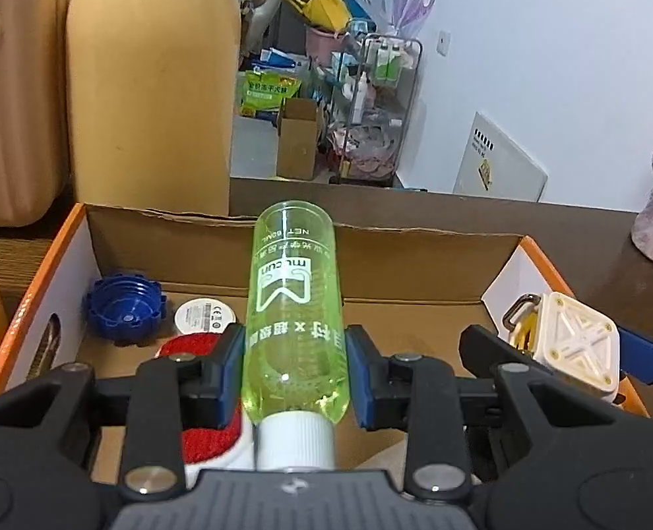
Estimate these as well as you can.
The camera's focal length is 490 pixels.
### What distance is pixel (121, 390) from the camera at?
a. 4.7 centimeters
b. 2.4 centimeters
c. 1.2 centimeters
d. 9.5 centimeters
d. 9.5 centimeters

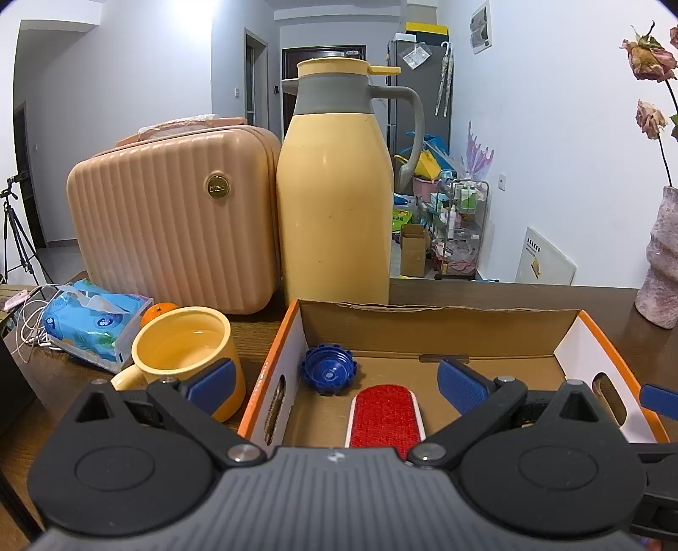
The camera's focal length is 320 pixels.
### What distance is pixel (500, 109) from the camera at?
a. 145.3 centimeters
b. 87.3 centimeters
a. 145.3 centimeters

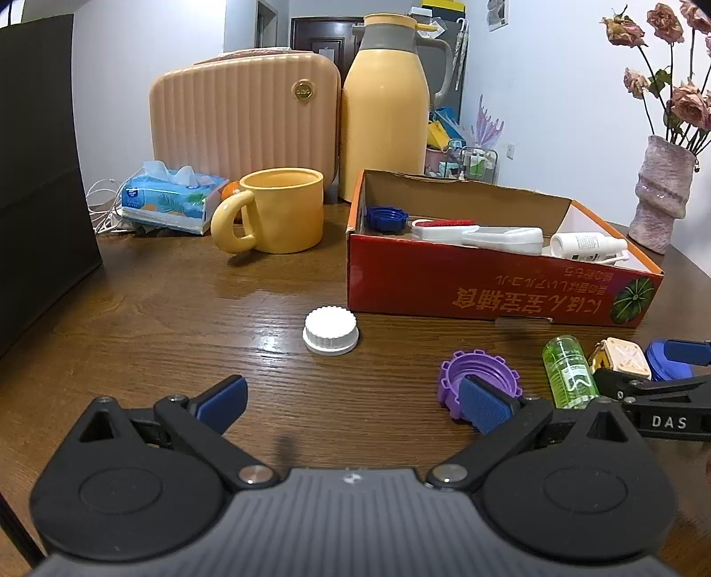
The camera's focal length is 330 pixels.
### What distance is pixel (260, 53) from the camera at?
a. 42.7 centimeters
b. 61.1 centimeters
a. 42.7 centimeters

